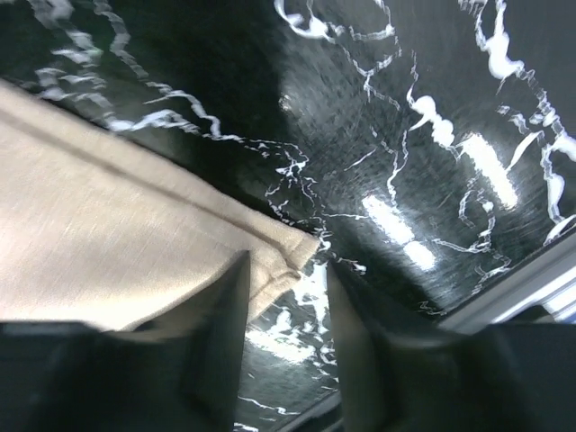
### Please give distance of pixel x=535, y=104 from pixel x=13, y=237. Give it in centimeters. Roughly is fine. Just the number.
22

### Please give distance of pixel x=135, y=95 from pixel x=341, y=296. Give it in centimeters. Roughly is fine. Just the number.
9

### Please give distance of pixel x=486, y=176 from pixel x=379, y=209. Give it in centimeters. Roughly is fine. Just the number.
6

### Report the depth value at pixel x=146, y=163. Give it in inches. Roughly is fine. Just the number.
5

